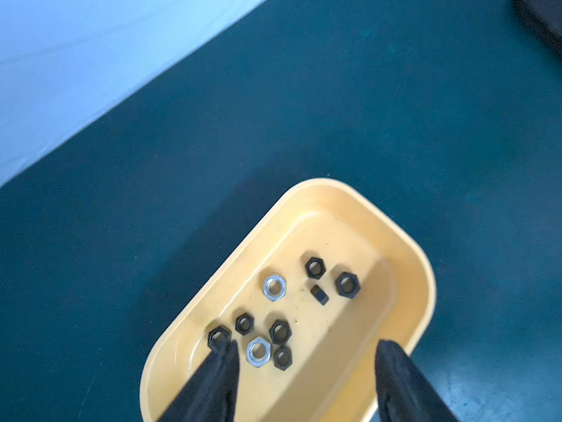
Q1. Which way, up or down in the image, would the silver nut near (258,351) have to slide to end up at the black nut near (347,281)?
A1. Up

Q2. Imagine someone sliding the silver nut near (258,351) over to the black nut near (347,281). Right or left, in the image?
A2. Right

